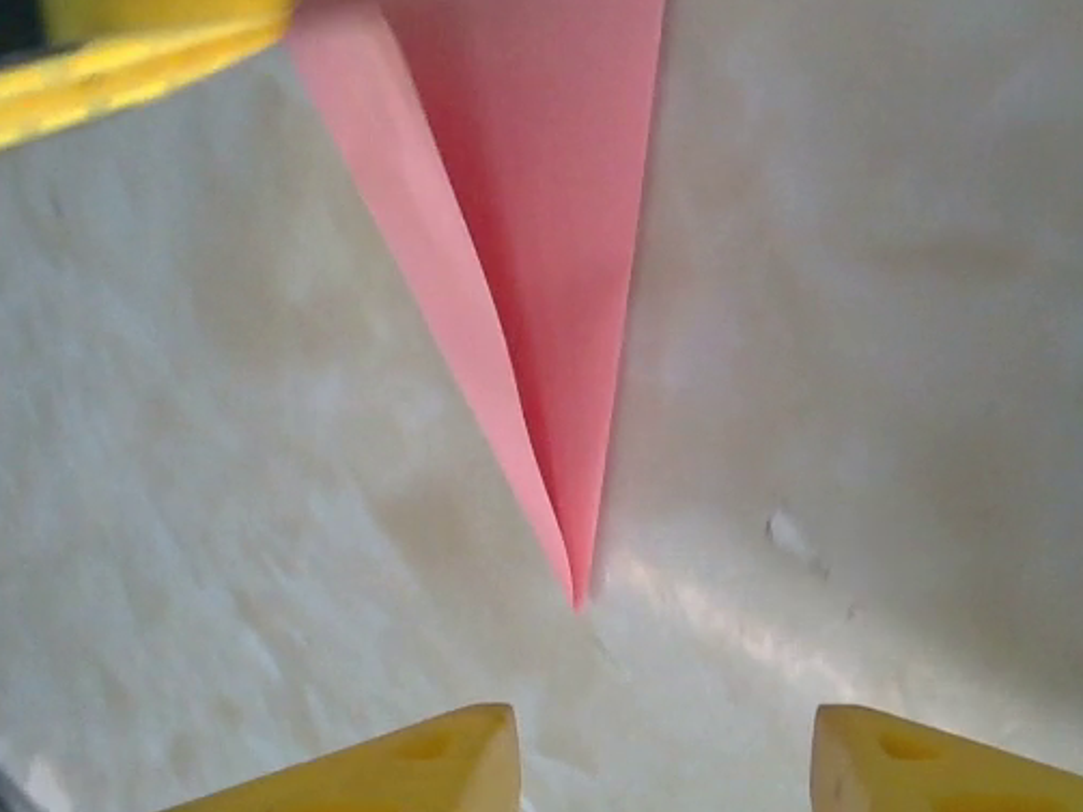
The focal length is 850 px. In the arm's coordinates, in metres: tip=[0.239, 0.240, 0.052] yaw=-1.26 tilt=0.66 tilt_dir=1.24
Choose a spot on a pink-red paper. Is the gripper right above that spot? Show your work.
Pink-red paper: at (485, 106)
Where the gripper would land: (815, 638)
Error right in the image ≈ -0.064 m
Error up in the image ≈ 0.090 m
Image right, in the arm's axes = (cos(yaw), sin(yaw)) = (cos(-1.26), sin(-1.26)) = (0.306, -0.952)
Image up, in the arm's axes = (-sin(yaw), cos(yaw)) = (0.952, 0.306)
Move = error right · image right + error up · image up = -0.064 · (0.306, -0.952) + 0.090 · (0.952, 0.306) = (0.066, 0.088) m
New position = tip + move = (0.239, 0.240) + (0.066, 0.088) = (0.305, 0.328) m
Length of the move = √(0.066² + 0.088²) = 0.110 m
Lined up (within 0.02 m)? 0.110 ≥ 0.02, so no
